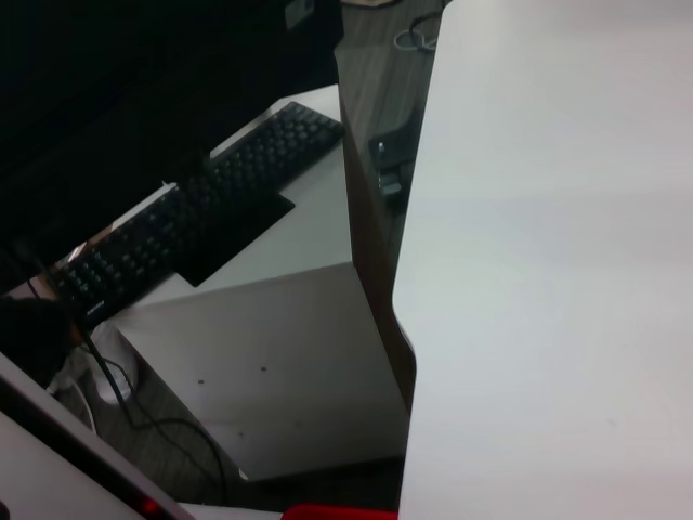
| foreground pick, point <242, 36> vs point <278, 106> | Point <242, 36> |
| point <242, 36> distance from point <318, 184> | 20.9 cm |
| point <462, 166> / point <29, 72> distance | 39.2 cm |
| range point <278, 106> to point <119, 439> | 84.8 cm |
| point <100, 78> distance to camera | 63.9 cm |
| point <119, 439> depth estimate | 141.0 cm |
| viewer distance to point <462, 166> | 50.7 cm |
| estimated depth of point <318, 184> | 85.7 cm |
